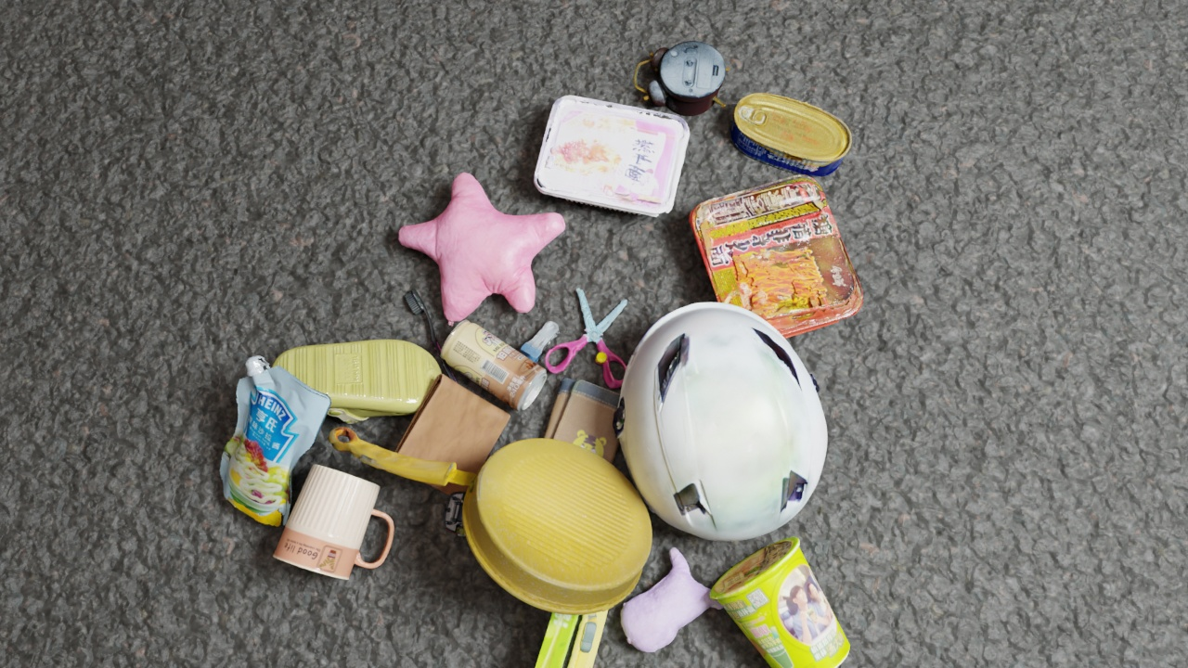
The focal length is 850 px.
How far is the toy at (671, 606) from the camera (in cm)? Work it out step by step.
Edge pixels: (628, 643), (708, 588)
True size: about 10.5 cm
Size in pixels = sqrt((708 - 628)^2 + (643 - 588)^2) = 97 px
Depth = focal length * true size / size in pixels = 850 * 10.5 / 97 = 92.0 cm
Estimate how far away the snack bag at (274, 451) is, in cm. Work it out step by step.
Edge pixels: (289, 373), (238, 509)
True size: about 15.9 cm
Size in pixels = sqrt((289 - 238)^2 + (509 - 373)^2) = 145 px
Depth = focal length * true size / size in pixels = 850 * 15.9 / 145 = 93.2 cm
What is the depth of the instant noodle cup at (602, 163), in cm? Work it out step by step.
Edge pixels: (542, 141), (682, 169)
True size: about 17.7 cm
Size in pixels = sqrt((682 - 542)^2 + (169 - 141)^2) = 143 px
Depth = focal length * true size / size in pixels = 850 * 17.7 / 143 = 105.2 cm
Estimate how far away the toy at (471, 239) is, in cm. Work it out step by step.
Edge pixels: (397, 232), (535, 293)
True size: about 18.1 cm
Size in pixels = sqrt((535 - 397)^2 + (293 - 232)^2) = 151 px
Depth = focal length * true size / size in pixels = 850 * 18.1 / 151 = 101.9 cm
